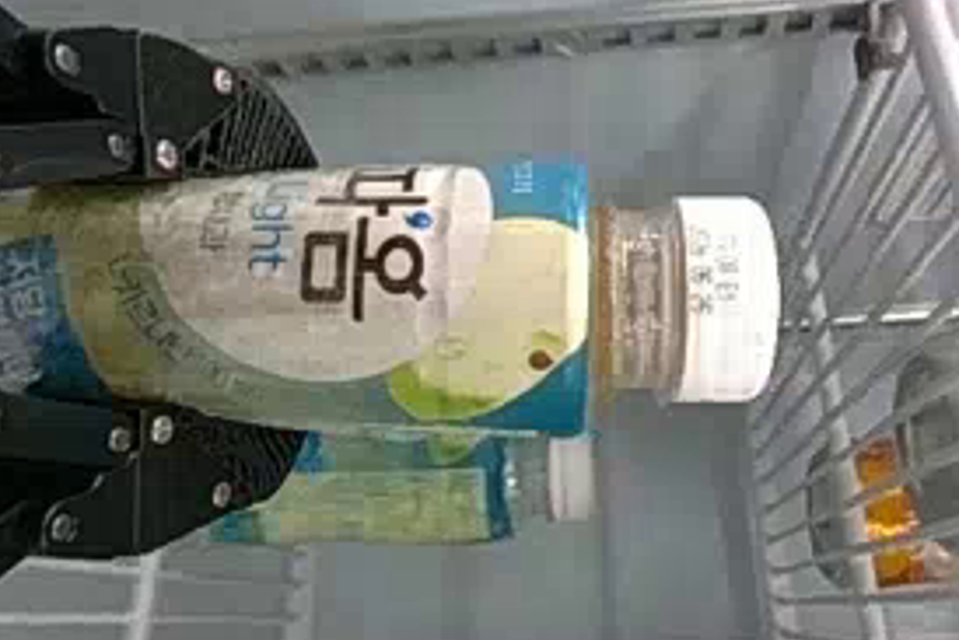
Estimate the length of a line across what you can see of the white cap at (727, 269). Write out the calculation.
True size ≈ 3.7 cm
Edge pixels: (725, 401), (729, 198)
Size in pixels = √((729 − 725)² + (401 − 198)²) = 203 px
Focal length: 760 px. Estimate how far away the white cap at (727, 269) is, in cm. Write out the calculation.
Distance = focal length × true size ÷ size in pixels = 760 × 3.7 ÷ 203 = 13.9 cm
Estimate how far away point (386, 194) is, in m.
0.138
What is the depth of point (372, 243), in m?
0.129
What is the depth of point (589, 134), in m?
0.287
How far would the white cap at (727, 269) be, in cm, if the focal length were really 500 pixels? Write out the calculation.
Distance = focal length × true size ÷ size in pixels = 500 × 3.7 ÷ 203 = 9.1 cm
